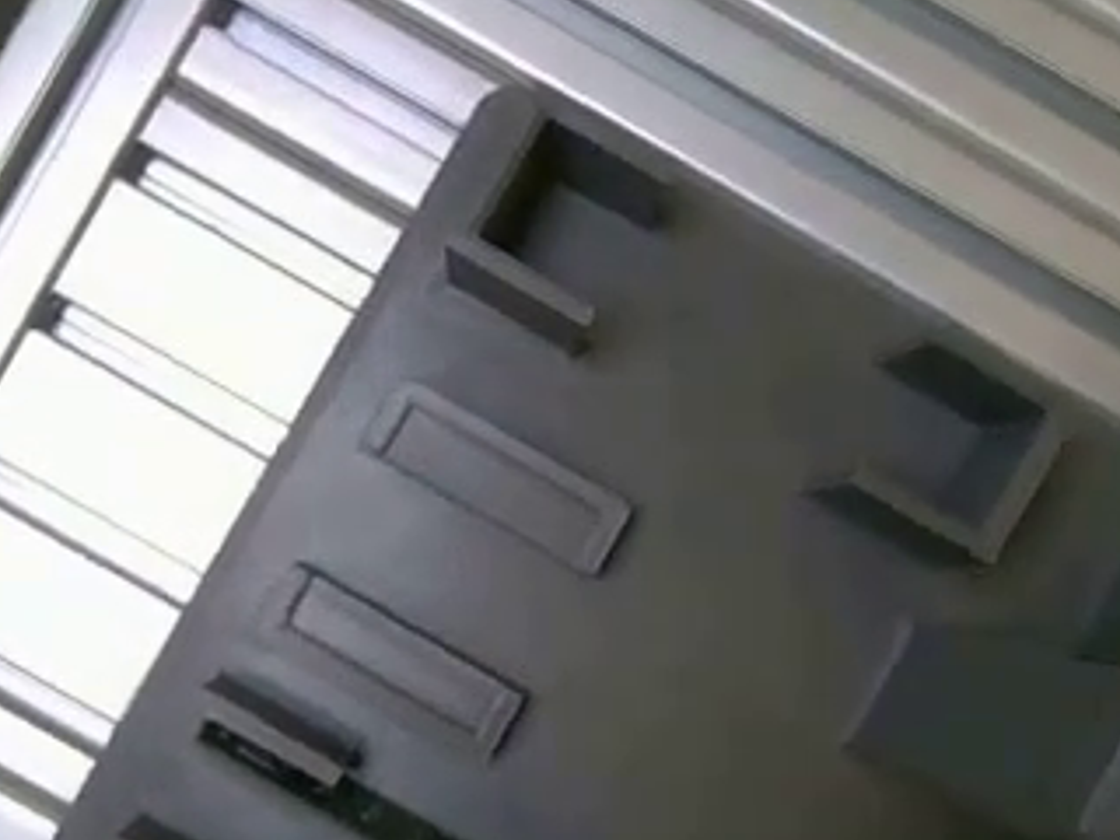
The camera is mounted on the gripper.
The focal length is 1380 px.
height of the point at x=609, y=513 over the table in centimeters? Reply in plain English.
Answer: Its height is 1.9 centimeters.
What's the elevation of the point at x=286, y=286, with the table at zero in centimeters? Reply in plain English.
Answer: Its height is 0.0 centimeters.
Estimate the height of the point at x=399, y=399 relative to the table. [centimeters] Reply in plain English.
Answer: It's 1.8 centimeters up.
